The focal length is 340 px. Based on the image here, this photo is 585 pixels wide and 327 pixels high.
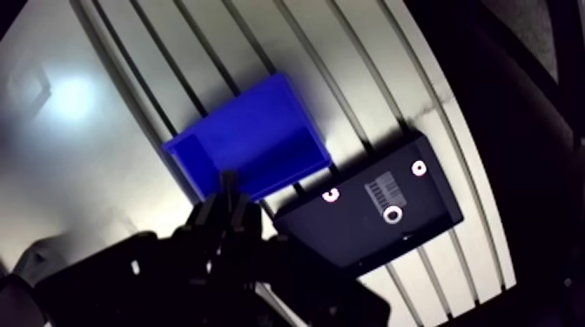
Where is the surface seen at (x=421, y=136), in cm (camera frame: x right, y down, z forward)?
(14.6, -3.9, 34.6)

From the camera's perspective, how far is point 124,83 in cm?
39.4

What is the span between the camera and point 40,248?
19.01 inches

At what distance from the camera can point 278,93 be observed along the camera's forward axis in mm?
376

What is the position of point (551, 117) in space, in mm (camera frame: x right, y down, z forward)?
(1227, -256, 1188)

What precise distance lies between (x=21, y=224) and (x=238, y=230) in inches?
24.47

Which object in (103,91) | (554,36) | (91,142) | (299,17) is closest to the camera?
(299,17)

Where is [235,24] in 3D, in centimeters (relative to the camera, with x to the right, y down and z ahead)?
(-6.2, -17.2, 35.8)

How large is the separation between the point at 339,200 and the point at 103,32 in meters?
0.389

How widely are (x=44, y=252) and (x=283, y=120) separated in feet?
1.636

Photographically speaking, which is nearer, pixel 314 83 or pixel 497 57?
pixel 314 83

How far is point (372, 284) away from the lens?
45.2 cm

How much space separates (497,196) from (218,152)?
1409 millimetres

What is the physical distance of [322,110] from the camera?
1.253 ft

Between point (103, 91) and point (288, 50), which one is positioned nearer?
point (288, 50)

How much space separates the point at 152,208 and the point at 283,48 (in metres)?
0.274

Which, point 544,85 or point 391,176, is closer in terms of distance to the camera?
point 391,176

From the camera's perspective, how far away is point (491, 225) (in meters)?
0.402

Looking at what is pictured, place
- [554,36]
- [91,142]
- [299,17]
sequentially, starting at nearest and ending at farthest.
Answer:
[299,17] < [91,142] < [554,36]

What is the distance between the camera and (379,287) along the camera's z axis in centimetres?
45.2

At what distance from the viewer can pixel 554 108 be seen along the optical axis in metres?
1.172

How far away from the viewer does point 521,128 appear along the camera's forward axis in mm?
1224

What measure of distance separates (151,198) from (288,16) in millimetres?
296
